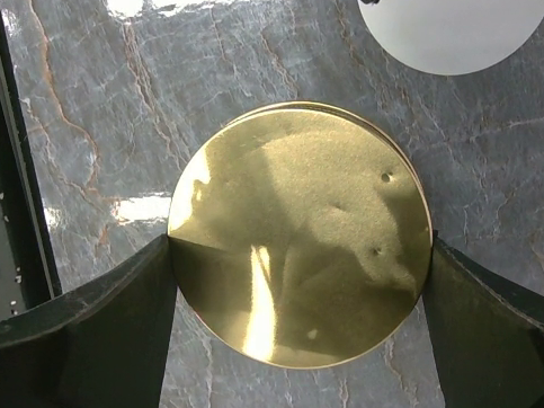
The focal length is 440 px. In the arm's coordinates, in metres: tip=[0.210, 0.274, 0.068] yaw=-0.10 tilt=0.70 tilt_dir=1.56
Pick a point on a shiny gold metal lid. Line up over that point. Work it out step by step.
Shiny gold metal lid: at (301, 232)
Spot straight below the gripper: (302, 250)
Gap right in the image ≈ 0.002 m
Gap up in the image ≈ 0.011 m
Image right, in the arm's axes = (cos(yaw), sin(yaw)) = (cos(-0.10), sin(-0.10)) = (0.995, -0.100)
Image up, in the arm's axes = (-sin(yaw), cos(yaw)) = (0.100, 0.995)
Move = gap right · image right + gap up · image up = 0.002 · (0.995, -0.100) + 0.011 · (0.100, 0.995) = (0.003, 0.011) m
Target = tip + move = (0.210, 0.274) + (0.003, 0.011) = (0.213, 0.285) m
Distance to move = √(0.003² + 0.011²) = 0.011 m
Lined up before the move (within 0.02 m)? 0.011 < 0.02, so yes
